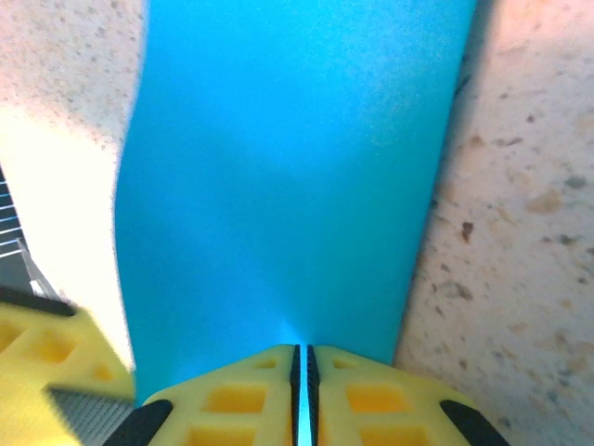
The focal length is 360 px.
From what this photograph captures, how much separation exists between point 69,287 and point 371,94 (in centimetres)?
39.0

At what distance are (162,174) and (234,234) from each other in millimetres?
34

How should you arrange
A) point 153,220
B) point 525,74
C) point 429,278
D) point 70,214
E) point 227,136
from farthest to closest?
point 70,214 → point 153,220 → point 227,136 → point 429,278 → point 525,74

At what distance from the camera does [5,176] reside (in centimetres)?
45.3

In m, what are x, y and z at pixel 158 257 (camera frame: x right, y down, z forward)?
(-0.049, 0.011, 0.128)

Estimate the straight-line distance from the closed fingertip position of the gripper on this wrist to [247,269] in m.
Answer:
0.029

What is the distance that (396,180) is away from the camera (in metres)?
0.067

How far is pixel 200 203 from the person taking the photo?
0.356 feet

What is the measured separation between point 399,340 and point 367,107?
0.050 meters

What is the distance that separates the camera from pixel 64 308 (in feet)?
0.334

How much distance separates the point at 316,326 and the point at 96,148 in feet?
0.503

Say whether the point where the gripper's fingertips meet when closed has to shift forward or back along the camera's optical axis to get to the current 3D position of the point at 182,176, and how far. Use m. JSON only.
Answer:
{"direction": "forward", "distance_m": 0.018}

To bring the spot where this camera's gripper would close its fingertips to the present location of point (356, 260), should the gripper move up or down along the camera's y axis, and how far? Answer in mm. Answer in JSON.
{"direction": "up", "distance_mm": 27}

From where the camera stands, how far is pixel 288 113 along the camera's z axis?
8.0 centimetres

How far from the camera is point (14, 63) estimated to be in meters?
0.247

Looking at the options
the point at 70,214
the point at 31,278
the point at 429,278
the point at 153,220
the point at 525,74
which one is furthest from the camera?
the point at 31,278

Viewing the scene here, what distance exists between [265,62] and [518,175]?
0.056 m

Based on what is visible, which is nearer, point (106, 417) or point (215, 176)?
point (106, 417)

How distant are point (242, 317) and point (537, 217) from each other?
0.082 m

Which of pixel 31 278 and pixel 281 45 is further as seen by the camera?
pixel 31 278

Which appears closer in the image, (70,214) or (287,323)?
(287,323)

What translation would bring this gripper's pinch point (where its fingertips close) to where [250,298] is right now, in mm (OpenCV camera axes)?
(-15, -14, 12)

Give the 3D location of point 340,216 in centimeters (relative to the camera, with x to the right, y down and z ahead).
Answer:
(0.9, -0.2, 7.8)

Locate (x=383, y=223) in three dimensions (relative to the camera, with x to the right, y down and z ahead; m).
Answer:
(0.017, -0.001, 0.072)

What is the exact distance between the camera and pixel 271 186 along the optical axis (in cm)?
8.9

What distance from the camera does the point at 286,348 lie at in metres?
0.084

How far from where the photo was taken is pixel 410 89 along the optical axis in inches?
2.38
